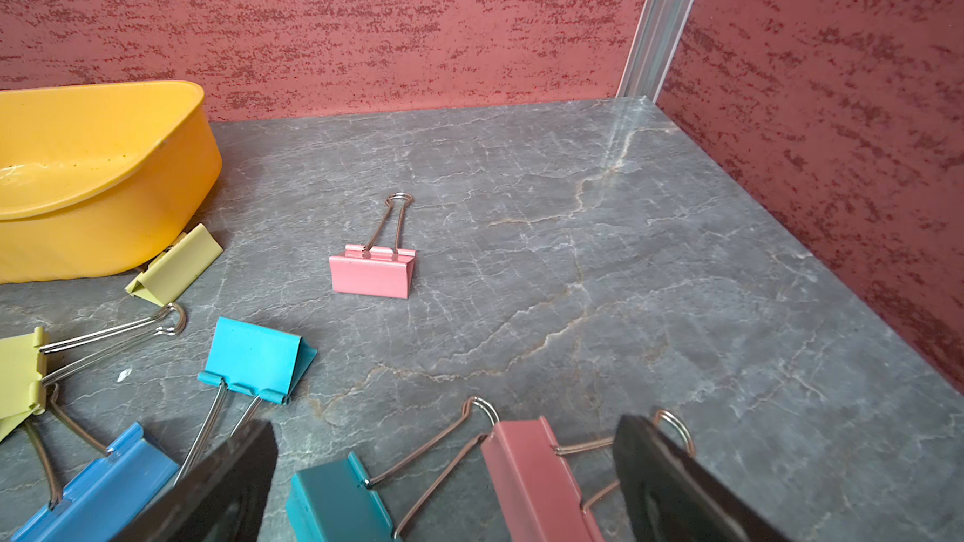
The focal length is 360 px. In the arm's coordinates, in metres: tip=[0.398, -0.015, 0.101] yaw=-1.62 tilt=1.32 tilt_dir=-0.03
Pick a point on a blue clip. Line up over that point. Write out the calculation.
Blue clip: at (95, 492)
Going straight down, the gripper lands at: (448, 534)
Offset right in the picture ~ -0.143 m
Offset up in the picture ~ 0.006 m
Picture right, in the arm's axes = (cos(yaw), sin(yaw)) = (cos(-1.62), sin(-1.62)) = (-0.049, -0.999)
Picture up, in the arm's axes = (-sin(yaw), cos(yaw)) = (0.999, -0.049)
Move = offset right * picture right + offset up * picture up = -0.143 * (-0.049, -0.999) + 0.006 * (0.999, -0.049) = (0.013, 0.143) m
New position = tip + move = (0.398, -0.015) + (0.013, 0.143) = (0.411, 0.128) m
Length of the move = sqrt(0.013**2 + 0.143**2) = 0.144 m
Lined up to begin with (within 0.02 m)? 0.144 >= 0.02, so no
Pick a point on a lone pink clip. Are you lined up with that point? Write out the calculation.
Lone pink clip: at (373, 275)
Going straight down, the gripper lands at: (448, 534)
Offset right in the picture ~ -0.047 m
Offset up in the picture ~ 0.119 m
Picture right, in the arm's axes = (cos(yaw), sin(yaw)) = (cos(-1.62), sin(-1.62)) = (-0.049, -0.999)
Picture up, in the arm's axes = (-sin(yaw), cos(yaw)) = (0.999, -0.049)
Move = offset right * picture right + offset up * picture up = -0.047 * (-0.049, -0.999) + 0.119 * (0.999, -0.049) = (0.121, 0.041) m
New position = tip + move = (0.398, -0.015) + (0.121, 0.041) = (0.519, 0.026) m
Length of the move = sqrt(0.121**2 + 0.041**2) = 0.128 m
Lined up (within 0.02 m)? 0.128 >= 0.02, so no
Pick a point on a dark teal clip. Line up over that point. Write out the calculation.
Dark teal clip: at (337, 516)
Going straight down, the gripper lands at: (448, 534)
Offset right in the picture ~ -0.044 m
Offset up in the picture ~ 0.001 m
Picture right, in the arm's axes = (cos(yaw), sin(yaw)) = (cos(-1.62), sin(-1.62)) = (-0.049, -0.999)
Picture up, in the arm's axes = (-sin(yaw), cos(yaw)) = (0.999, -0.049)
Move = offset right * picture right + offset up * picture up = -0.044 * (-0.049, -0.999) + 0.001 * (0.999, -0.049) = (0.003, 0.044) m
New position = tip + move = (0.398, -0.015) + (0.003, 0.044) = (0.401, 0.029) m
Length of the move = sqrt(0.003**2 + 0.044**2) = 0.044 m
Lined up to begin with (within 0.02 m)? 0.044 >= 0.02, so no
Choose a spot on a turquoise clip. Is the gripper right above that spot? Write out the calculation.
Turquoise clip: at (255, 357)
Going straight down, the gripper lands at: (448, 534)
Offset right in the picture ~ -0.101 m
Offset up in the picture ~ 0.066 m
Picture right, in the arm's axes = (cos(yaw), sin(yaw)) = (cos(-1.62), sin(-1.62)) = (-0.049, -0.999)
Picture up, in the arm's axes = (-sin(yaw), cos(yaw)) = (0.999, -0.049)
Move = offset right * picture right + offset up * picture up = -0.101 * (-0.049, -0.999) + 0.066 * (0.999, -0.049) = (0.071, 0.098) m
New position = tip + move = (0.398, -0.015) + (0.071, 0.098) = (0.469, 0.083) m
Length of the move = sqrt(0.071**2 + 0.098**2) = 0.121 m
Lined up (within 0.02 m)? 0.121 >= 0.02, so no
